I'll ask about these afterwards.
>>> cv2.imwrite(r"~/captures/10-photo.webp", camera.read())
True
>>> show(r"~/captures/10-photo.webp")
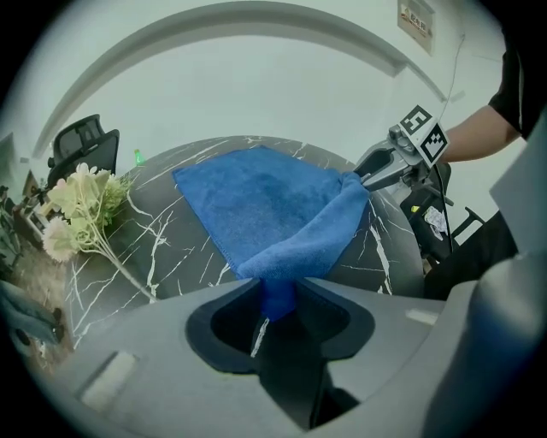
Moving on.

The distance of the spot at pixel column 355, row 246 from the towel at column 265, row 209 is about 13.6 centimeters.
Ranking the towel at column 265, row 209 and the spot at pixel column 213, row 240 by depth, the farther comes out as the towel at column 265, row 209.
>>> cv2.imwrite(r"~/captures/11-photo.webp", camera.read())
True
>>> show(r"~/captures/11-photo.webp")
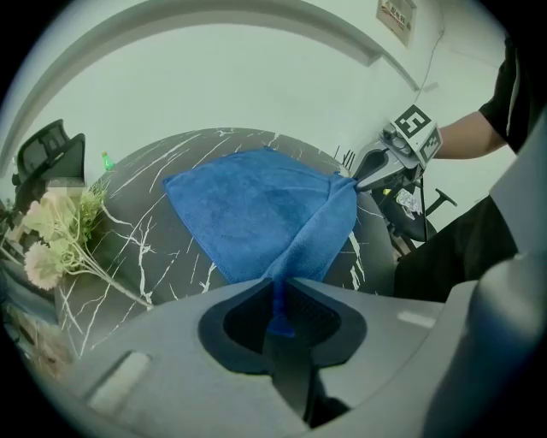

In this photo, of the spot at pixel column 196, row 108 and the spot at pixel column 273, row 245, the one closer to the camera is the spot at pixel column 273, row 245.
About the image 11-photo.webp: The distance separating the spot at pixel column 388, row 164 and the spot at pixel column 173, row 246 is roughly 37.0 centimeters.
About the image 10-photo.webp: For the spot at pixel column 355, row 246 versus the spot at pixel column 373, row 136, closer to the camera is the spot at pixel column 355, row 246.
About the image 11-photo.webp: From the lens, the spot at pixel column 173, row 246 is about 13.5 centimeters away.
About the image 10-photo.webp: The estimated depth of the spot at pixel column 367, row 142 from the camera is 88.7 centimeters.
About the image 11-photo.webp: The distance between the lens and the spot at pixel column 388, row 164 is 18.7 centimeters.
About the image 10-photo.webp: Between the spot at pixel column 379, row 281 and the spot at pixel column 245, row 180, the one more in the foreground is the spot at pixel column 379, row 281.
